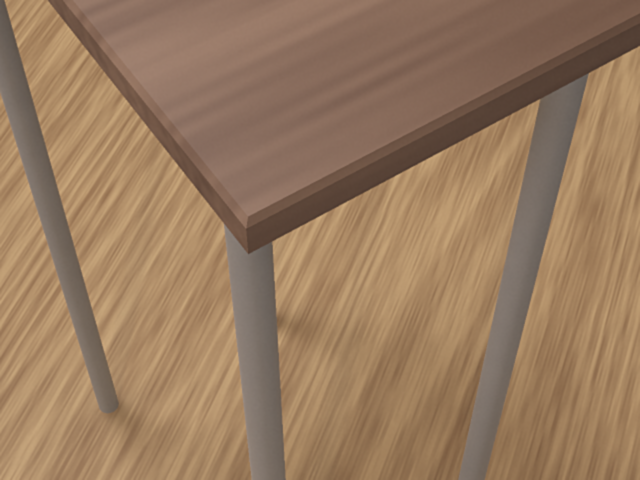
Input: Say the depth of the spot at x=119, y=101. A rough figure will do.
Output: 0.55 m.
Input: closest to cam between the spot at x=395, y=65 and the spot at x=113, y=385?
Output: The spot at x=395, y=65 is nearer.
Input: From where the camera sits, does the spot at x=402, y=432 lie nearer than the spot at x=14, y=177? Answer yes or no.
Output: yes
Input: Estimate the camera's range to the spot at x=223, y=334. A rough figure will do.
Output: The depth is 0.47 m.
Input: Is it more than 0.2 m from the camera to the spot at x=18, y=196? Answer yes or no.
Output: yes
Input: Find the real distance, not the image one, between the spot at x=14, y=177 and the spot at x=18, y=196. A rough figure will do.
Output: That's roughly 0.01 m.
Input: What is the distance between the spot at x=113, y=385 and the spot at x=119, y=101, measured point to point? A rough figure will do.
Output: They're about 0.16 m apart.
